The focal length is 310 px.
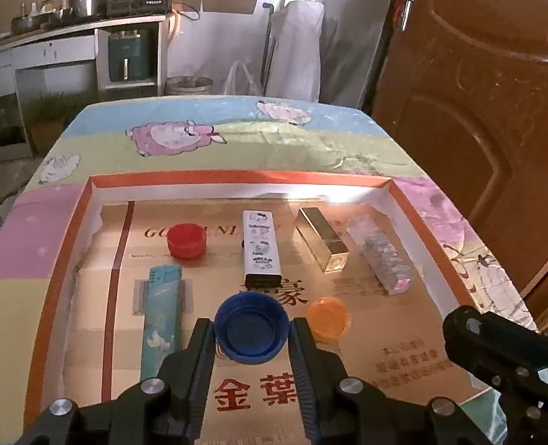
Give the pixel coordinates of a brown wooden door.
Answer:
(523,62)

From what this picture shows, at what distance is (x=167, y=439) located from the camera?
60mm

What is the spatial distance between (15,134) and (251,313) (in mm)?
2026

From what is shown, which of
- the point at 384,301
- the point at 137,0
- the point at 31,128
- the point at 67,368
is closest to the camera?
the point at 67,368

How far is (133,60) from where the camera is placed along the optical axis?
52.07 inches

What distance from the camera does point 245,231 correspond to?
0.237 metres

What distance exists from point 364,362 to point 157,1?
1.562 meters

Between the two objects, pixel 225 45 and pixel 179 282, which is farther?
pixel 225 45

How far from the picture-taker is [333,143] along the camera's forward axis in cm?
43.3

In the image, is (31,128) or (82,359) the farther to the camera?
(31,128)

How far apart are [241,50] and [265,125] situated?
165.0 centimetres

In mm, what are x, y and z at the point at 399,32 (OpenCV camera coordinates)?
(432, -651, 844)

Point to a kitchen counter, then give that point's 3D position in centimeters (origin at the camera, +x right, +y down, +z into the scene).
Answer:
[71,31], at (-92.4, -93.6, 101.4)

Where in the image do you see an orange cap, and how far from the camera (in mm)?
(327, 318), 191 mm

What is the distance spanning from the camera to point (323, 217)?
259 millimetres

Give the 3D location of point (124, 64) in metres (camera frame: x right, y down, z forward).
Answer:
(-0.755, -0.843, 1.322)

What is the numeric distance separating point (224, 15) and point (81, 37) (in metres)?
0.883

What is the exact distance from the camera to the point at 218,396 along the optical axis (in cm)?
15.3

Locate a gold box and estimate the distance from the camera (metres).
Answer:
[324, 239], 0.236 metres

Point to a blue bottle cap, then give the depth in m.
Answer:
[251, 327], 0.120 m

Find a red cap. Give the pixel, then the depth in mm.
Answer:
(185, 239), 220 mm

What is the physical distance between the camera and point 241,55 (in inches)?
69.65

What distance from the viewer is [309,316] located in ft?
0.621
